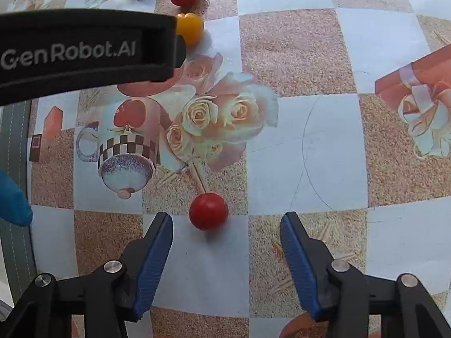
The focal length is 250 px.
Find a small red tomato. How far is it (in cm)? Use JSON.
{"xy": [208, 211], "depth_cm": 11.8}
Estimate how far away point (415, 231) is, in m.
0.105
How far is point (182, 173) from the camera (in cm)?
14.1
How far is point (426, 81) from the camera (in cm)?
11.2
